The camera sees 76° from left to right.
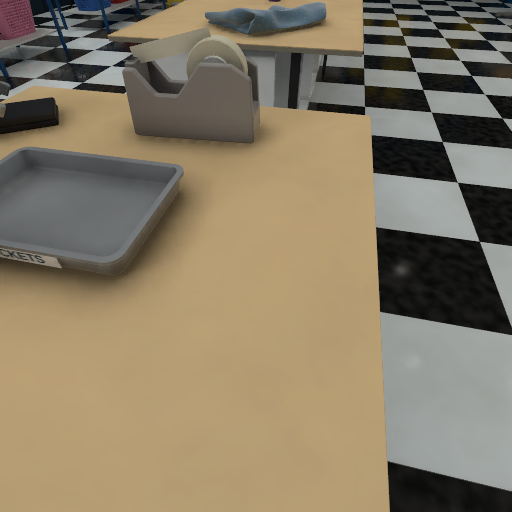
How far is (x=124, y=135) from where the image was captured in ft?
1.693

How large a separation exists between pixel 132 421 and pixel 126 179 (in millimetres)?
295

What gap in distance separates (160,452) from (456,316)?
129.7 cm

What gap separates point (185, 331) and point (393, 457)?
90.6 centimetres

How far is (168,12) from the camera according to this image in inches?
48.13

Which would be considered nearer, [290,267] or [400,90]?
[290,267]

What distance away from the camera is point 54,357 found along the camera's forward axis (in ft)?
0.829

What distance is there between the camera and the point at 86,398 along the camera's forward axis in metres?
0.231

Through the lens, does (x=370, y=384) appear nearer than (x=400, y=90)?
Yes

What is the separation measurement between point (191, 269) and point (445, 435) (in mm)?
997

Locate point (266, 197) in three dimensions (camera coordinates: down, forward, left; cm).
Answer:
(-7.1, 40.0, -1.3)

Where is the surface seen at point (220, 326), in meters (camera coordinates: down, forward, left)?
(0.058, 0.272, 0.029)

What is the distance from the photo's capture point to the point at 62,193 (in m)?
0.398

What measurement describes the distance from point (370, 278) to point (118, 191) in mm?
307

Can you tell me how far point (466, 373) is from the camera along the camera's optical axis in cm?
106.6

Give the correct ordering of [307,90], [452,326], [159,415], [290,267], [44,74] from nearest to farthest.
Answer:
[159,415] < [290,267] < [452,326] < [307,90] < [44,74]

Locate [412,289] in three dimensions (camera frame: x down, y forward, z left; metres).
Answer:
(0.133, 1.310, -0.623)

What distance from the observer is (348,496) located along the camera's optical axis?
19.2 centimetres

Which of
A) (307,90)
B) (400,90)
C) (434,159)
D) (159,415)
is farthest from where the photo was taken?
(400,90)

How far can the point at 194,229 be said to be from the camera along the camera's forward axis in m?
0.358

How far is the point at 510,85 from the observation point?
2.960 meters

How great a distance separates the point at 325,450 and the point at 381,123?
2592 millimetres
